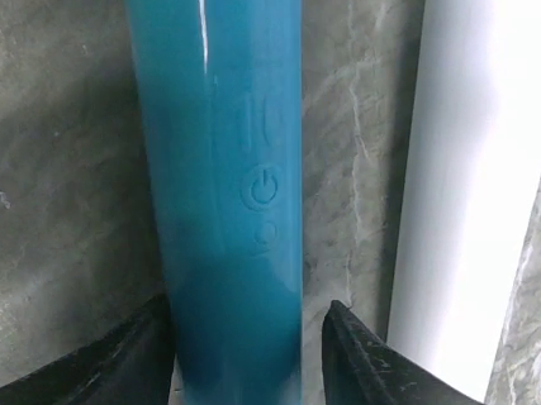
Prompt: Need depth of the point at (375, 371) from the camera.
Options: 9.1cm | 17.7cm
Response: 9.1cm

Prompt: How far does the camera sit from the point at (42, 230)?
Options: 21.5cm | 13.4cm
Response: 13.4cm

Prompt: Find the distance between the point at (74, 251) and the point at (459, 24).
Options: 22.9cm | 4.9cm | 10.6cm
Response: 10.6cm

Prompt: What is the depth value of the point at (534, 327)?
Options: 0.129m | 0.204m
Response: 0.204m

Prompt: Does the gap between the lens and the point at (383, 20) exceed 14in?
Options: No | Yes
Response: No

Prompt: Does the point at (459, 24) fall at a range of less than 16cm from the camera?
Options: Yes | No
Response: Yes

